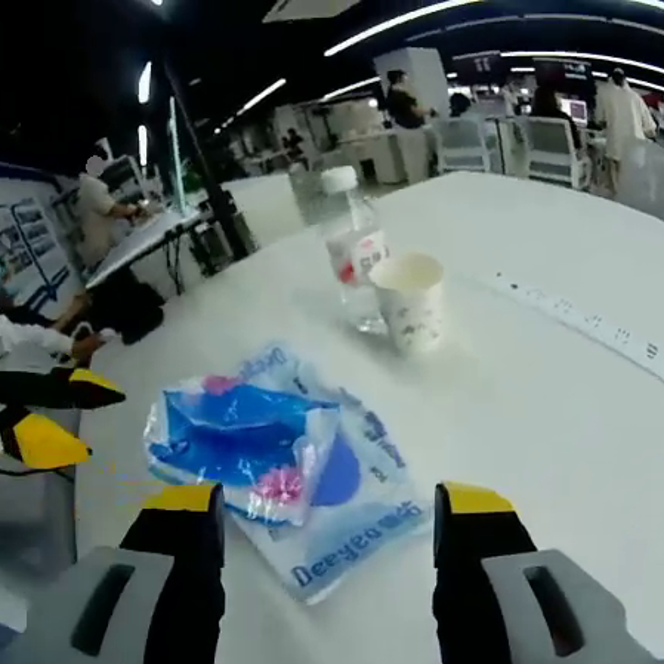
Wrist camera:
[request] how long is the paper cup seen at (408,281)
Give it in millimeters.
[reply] Approx. 96 millimeters.
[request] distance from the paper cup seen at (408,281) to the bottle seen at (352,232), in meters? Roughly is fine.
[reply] Approx. 0.07 meters.
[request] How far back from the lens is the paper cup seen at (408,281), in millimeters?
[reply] Approx. 274 millimeters.
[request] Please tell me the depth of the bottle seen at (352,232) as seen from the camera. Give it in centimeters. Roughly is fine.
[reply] Approx. 28 centimeters.
